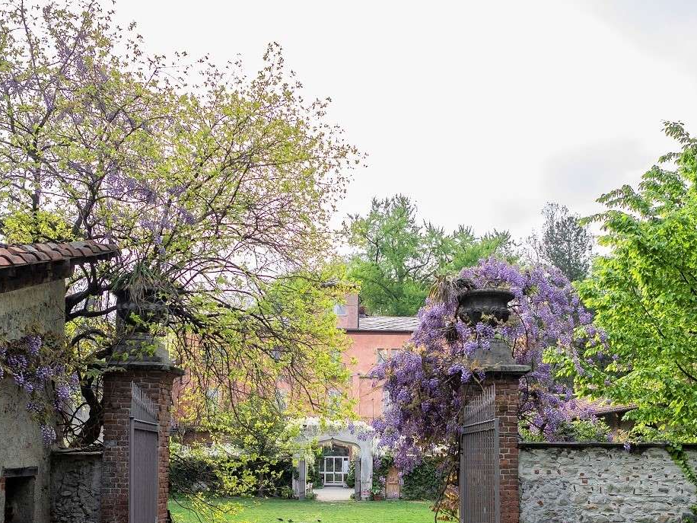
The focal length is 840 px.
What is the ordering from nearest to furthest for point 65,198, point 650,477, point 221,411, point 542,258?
point 650,477 < point 65,198 < point 221,411 < point 542,258

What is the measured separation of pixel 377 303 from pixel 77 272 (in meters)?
34.0

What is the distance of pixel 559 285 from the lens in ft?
57.6

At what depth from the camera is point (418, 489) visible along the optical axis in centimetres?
3245

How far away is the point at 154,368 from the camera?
10.5 m

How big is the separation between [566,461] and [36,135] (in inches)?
304

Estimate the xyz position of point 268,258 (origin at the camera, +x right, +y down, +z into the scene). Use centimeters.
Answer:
(-118, -4, 1253)

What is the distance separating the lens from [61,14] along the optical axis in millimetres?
11662

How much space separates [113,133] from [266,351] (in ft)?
12.1

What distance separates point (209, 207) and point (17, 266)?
3.24 meters

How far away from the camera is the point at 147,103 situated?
11516 mm

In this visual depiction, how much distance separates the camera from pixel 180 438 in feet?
45.7

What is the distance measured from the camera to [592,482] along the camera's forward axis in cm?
981

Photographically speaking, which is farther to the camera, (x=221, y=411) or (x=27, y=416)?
(x=221, y=411)

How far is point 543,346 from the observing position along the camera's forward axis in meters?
15.4

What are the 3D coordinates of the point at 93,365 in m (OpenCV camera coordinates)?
(-3.21, 1.32, 10.61)

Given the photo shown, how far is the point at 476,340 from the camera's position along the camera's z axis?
11.8 metres

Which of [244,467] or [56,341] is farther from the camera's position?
[244,467]

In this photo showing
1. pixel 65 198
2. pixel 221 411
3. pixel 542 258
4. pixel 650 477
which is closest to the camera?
pixel 650 477

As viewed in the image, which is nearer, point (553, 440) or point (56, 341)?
point (56, 341)

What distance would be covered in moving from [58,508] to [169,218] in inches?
156

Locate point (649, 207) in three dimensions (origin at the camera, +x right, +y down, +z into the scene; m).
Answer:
(4.79, -0.86, 13.19)

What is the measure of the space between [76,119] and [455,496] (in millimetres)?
7382
